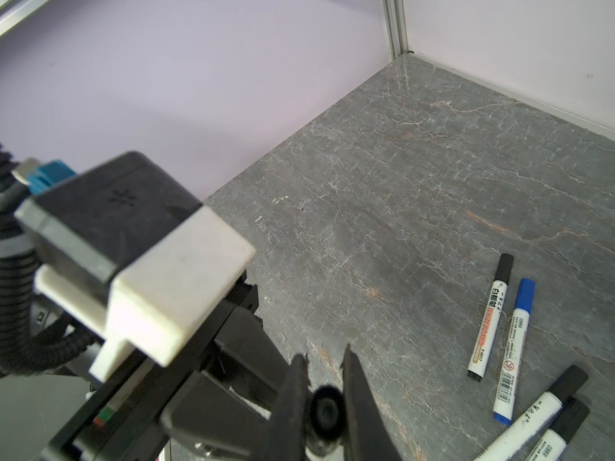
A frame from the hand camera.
Tell me how far into the scene the point at column 421, row 103 sits, measured from the camera. Use cm. Reply in plain English.
=> Around 48.6 cm.
Tell me how far into the scene the point at column 56, row 119 sits, measured from the camera. Use cm. Reply in plain English.
=> Around 48.0 cm.
Tell me how far into the scene the point at column 120, row 169 sits, measured from the camera. Use cm. Reply in plain English.
=> Around 7.1 cm.
Tell me how far into the scene the point at column 544, row 183 sits, measured from the camera. Use cm. Reply in plain English.
=> Around 32.0 cm.
Tell me how far into the scene the point at column 481, row 362 sits, measured from the camera. Use cm. Reply in plain English.
=> Around 25.6 cm.
Tell me how far into the scene the point at column 328, row 280 sits, measured from the camera. Use cm. Reply in plain English.
=> Around 39.1 cm.
